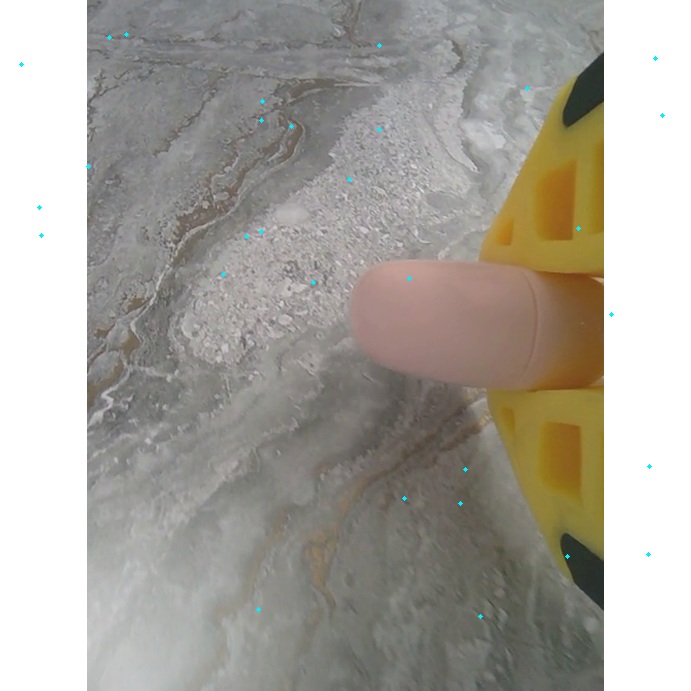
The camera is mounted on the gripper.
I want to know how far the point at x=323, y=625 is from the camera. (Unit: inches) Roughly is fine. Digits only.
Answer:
4
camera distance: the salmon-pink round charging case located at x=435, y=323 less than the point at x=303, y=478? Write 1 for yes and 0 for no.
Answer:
1
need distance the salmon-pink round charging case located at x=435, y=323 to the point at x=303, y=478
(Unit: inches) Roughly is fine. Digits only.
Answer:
2
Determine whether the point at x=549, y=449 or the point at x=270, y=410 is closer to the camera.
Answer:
point at x=549, y=449
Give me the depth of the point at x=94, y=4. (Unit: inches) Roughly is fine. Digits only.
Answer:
11
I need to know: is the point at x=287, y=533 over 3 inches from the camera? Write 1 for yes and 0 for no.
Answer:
1
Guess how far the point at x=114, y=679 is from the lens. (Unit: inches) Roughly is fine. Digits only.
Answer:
3
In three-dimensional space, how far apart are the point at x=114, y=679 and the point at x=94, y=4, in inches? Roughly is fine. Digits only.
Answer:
14
